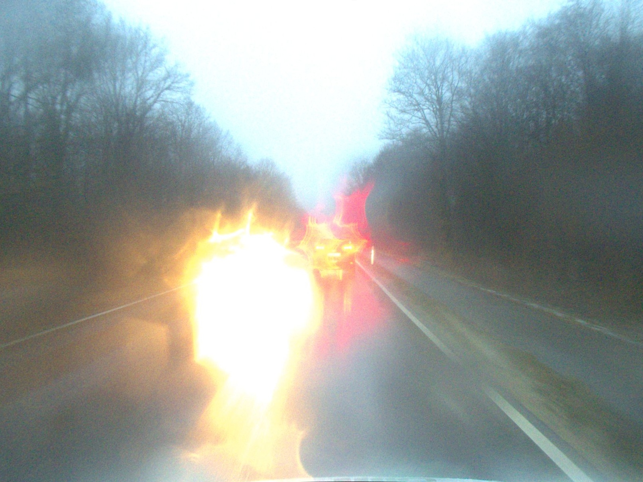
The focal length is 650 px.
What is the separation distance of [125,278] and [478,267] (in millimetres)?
22282

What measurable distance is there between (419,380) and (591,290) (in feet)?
59.4

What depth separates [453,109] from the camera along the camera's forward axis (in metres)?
38.6

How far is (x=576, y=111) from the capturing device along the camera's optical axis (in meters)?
24.6

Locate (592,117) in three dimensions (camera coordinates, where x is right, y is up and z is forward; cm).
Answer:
(1030, 447, 2416)

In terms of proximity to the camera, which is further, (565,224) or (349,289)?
(565,224)

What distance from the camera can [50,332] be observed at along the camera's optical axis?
11629mm

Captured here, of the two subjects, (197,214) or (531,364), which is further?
(197,214)

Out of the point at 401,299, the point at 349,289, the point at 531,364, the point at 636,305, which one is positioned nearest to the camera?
the point at 531,364

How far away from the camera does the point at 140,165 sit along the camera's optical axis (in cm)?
3290

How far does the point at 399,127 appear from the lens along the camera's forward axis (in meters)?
50.5

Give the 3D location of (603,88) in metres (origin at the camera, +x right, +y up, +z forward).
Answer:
(10.44, 5.39, 23.57)

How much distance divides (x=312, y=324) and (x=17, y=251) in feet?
46.3

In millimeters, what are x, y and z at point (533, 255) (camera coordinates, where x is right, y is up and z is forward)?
(9268, -613, 28008)

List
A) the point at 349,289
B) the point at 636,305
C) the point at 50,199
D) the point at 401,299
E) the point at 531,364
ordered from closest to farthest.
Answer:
the point at 531,364 < the point at 401,299 < the point at 636,305 < the point at 349,289 < the point at 50,199

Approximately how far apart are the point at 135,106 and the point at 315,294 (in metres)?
12.8

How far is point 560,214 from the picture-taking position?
28416 mm

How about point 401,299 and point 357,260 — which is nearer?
point 401,299

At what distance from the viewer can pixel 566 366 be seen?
27.7 ft

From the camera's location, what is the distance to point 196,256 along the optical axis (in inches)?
2063

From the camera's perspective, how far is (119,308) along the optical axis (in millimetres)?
15200

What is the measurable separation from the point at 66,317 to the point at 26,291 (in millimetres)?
10388

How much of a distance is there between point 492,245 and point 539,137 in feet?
28.8
